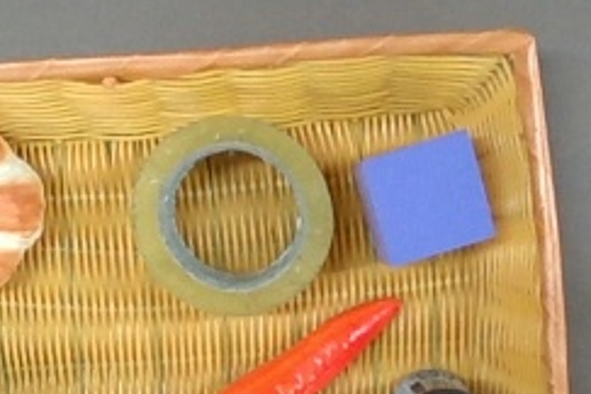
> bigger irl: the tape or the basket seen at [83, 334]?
the basket
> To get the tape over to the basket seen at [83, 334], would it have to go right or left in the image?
left
